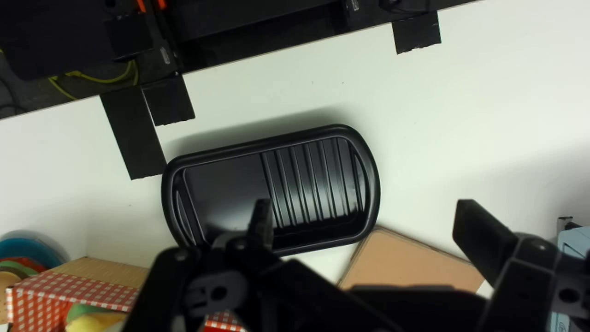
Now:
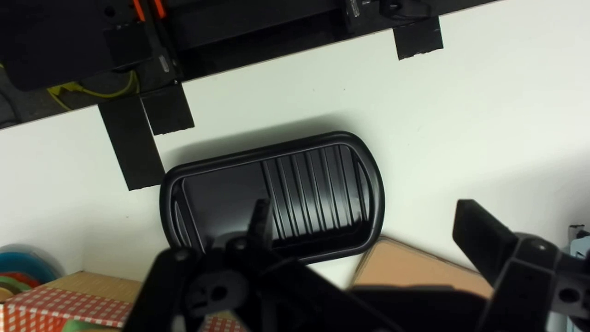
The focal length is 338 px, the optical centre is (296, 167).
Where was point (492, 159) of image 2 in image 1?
[486, 152]
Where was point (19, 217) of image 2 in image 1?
[24, 205]
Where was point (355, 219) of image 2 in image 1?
[351, 209]
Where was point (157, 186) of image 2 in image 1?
[159, 176]
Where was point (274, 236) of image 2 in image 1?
[273, 225]
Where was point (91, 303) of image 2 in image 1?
[96, 288]
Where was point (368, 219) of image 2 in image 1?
[363, 210]
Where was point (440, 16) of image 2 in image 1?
[439, 11]
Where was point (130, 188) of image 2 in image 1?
[132, 177]
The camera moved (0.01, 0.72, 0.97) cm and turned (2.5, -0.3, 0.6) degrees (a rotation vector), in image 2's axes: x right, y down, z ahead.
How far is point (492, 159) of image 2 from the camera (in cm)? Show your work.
Same point in image 1: (486, 152)
Lens distortion: small
With the camera's turn undone = (486, 152) rotated by (-2.5, 0.3, -0.6) degrees = (488, 165)
Shift in y = 165 - 159 = 6 px, too small to triangulate
Depth ~ 40.5 cm
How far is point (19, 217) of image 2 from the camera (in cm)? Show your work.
Same point in image 1: (24, 205)
Lens distortion: small
With the camera's turn undone = (24, 205) rotated by (-2.5, 0.3, -0.6) degrees = (26, 223)
Shift in x = 26 - 19 = 7 px, too small to triangulate
Depth ~ 41.6 cm
